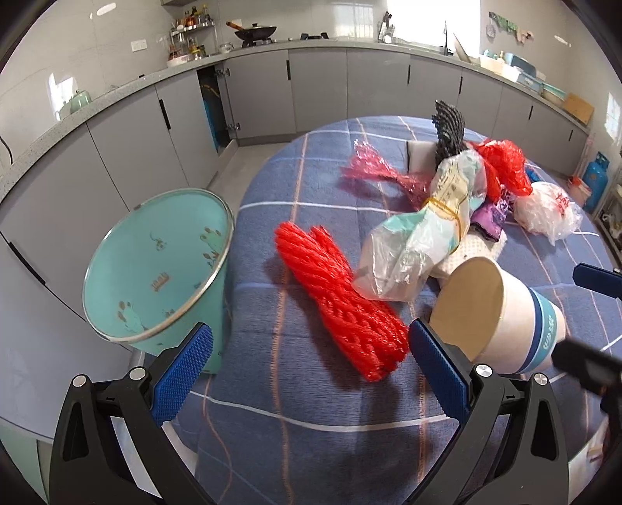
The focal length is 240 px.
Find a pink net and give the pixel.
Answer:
(383, 171)

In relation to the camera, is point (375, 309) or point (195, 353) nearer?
point (195, 353)

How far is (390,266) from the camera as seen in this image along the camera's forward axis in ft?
0.377

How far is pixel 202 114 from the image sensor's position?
3.476 feet

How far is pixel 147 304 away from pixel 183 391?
0.333 metres

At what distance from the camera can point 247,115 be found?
4.947ft

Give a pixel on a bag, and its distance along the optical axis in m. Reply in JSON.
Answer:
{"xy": [424, 237], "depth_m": 0.116}

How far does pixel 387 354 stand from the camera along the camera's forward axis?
4.01 inches

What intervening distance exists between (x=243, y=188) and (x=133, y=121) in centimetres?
79.1

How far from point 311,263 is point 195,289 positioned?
1.182 ft

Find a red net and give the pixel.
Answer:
(338,299)

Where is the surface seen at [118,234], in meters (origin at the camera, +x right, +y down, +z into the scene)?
(-0.274, -0.031, 0.269)

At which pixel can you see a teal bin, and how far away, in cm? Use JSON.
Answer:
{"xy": [156, 264], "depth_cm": 34.1}

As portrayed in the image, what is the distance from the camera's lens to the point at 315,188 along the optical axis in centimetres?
24.2

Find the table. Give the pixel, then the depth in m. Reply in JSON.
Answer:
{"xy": [311, 458], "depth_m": 0.104}

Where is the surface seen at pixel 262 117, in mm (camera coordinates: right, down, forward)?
(-329, -1005, 1528)

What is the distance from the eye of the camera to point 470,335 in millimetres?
98

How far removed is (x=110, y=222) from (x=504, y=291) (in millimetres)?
870

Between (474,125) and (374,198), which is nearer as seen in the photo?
(374,198)

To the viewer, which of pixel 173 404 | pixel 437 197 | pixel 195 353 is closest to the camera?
pixel 173 404

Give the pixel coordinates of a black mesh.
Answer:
[449,126]

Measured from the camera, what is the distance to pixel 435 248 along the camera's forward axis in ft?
0.375

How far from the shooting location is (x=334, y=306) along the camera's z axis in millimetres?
127
